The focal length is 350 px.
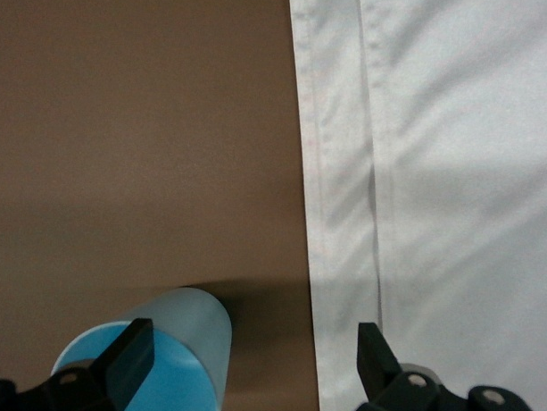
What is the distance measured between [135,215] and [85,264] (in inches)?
1.90

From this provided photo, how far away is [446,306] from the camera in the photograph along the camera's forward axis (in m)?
0.22

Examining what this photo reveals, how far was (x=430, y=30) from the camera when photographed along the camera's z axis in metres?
0.20

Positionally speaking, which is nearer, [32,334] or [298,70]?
[298,70]

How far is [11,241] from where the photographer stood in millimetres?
232

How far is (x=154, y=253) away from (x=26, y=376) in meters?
0.13

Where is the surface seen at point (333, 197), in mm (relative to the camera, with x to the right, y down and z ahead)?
(37, -5, 215)

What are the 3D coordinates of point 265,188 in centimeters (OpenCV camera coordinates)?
(-0.5, -1.0, 21.9)

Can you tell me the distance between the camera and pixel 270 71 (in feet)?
0.70

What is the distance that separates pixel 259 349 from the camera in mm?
227

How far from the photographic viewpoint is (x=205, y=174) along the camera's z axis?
0.22 metres

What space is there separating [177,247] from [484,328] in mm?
203

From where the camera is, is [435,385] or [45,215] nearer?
[435,385]

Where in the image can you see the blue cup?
(181,347)

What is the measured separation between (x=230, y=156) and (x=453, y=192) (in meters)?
0.14

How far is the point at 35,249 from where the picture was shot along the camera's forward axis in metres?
0.23

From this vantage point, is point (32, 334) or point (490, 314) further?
point (32, 334)

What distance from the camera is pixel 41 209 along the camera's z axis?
0.23m
